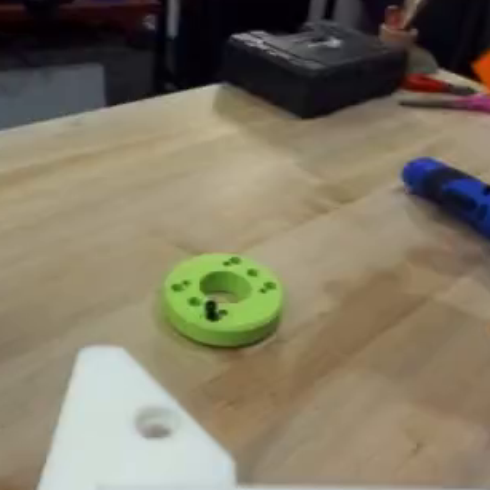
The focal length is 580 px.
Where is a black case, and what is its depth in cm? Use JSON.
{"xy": [321, 69], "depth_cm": 72.0}
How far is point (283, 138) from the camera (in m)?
0.693
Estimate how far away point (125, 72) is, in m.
3.171
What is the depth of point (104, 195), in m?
0.543
